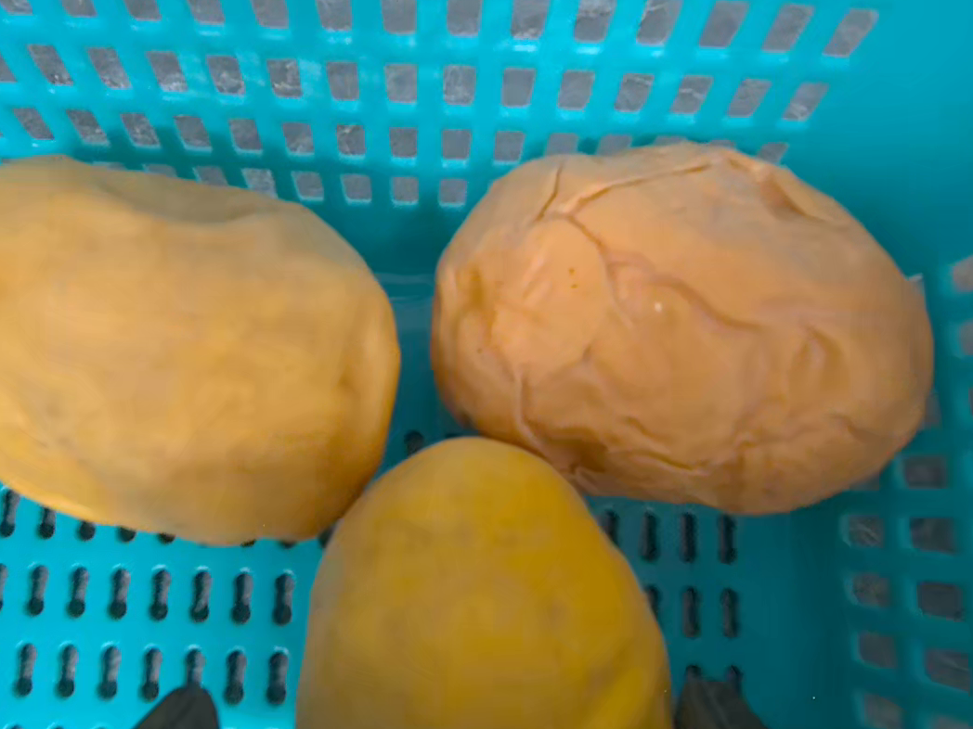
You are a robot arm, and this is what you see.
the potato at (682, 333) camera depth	9.6 centimeters.
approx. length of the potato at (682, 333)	8.4 centimeters.
